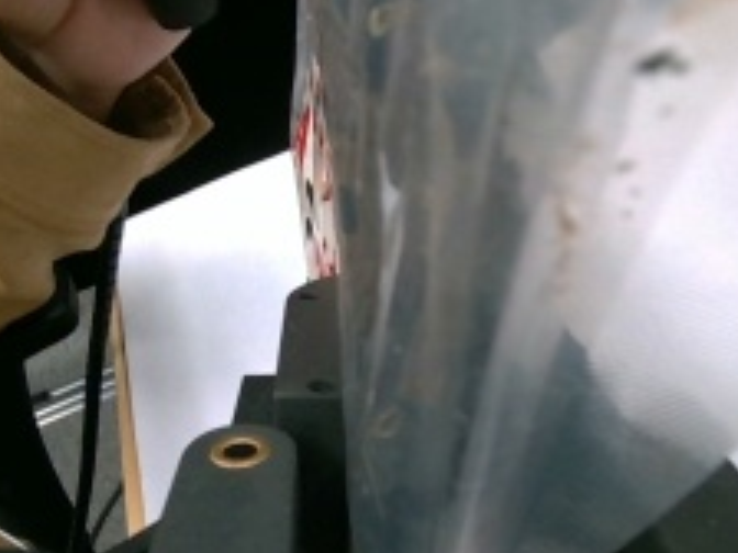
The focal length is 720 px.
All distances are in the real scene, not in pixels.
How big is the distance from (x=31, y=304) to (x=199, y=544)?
38.2 centimetres

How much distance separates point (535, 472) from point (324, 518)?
0.087ft

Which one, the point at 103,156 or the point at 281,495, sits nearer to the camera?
the point at 281,495

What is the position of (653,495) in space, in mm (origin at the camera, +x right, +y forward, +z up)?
(25, 64, -19)

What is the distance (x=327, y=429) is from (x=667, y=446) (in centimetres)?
3.6

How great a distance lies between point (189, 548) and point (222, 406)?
0.319 m

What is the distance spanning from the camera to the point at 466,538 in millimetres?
65

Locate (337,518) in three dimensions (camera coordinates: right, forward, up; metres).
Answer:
(-0.004, 0.079, -0.027)

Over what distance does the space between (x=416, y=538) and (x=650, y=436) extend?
0.023 m

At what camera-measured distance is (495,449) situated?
0.205 ft

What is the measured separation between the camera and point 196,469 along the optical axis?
0.229ft

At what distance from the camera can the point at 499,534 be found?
2.57 inches

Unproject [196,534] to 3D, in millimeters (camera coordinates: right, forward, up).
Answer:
(-15, 61, -22)

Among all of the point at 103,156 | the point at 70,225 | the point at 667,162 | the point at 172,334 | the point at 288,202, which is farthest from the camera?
the point at 288,202

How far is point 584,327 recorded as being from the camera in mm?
58

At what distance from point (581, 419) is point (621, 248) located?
0.015m

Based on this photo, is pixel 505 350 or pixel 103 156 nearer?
pixel 505 350

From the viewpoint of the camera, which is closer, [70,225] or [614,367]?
[614,367]

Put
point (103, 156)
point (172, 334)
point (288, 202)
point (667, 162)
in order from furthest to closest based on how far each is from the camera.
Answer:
point (288, 202), point (172, 334), point (103, 156), point (667, 162)

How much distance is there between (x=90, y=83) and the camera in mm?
281

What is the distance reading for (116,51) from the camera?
270 millimetres

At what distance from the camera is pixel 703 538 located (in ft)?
0.206

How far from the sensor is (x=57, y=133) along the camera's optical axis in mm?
287
